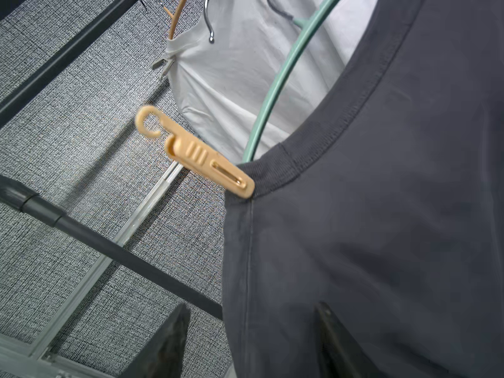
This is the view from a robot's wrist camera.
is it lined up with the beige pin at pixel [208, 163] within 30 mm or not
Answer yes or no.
No.
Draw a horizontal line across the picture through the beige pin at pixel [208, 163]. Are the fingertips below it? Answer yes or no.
Yes.
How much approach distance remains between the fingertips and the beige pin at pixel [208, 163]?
About 3 cm.
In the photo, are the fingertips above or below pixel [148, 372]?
Above.
